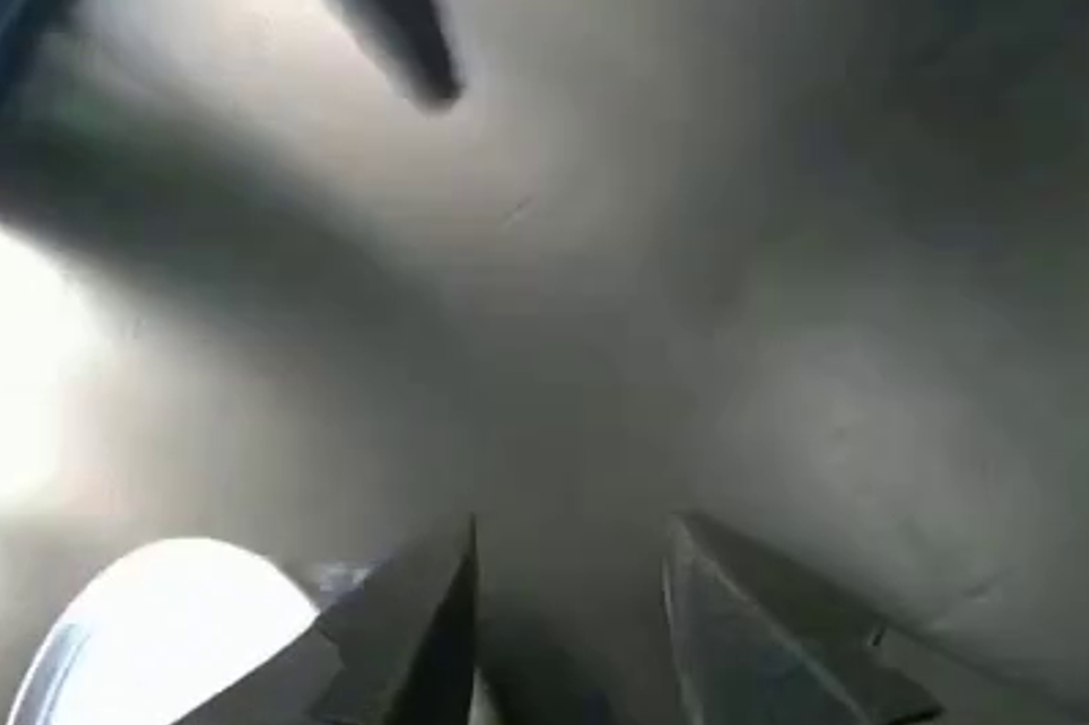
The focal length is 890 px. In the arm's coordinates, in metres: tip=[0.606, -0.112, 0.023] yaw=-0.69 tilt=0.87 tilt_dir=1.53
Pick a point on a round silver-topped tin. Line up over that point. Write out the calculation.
Round silver-topped tin: pixel (181, 627)
Where the gripper would land: (632, 568)
Offset right in the picture ≈ -0.087 m
Offset up in the picture ≈ -0.006 m
Picture right, in the arm's axes = (cos(yaw), sin(yaw)) = (cos(-0.69), sin(-0.69)) = (0.771, -0.637)
Picture up, in the arm's axes = (-sin(yaw), cos(yaw)) = (0.637, 0.771)
Move = offset right × picture right + offset up × picture up = -0.087 × (0.771, -0.637) + (-0.006) × (0.637, 0.771) = (-0.071, 0.051) m
New position = tip + move = (0.606, -0.112) + (-0.071, 0.051) = (0.535, -0.061) m
Length of the move = √((-0.071)² + 0.051²) = 0.087 m
Lined up already (within 0.02 m)? 0.087 ≥ 0.02, so no
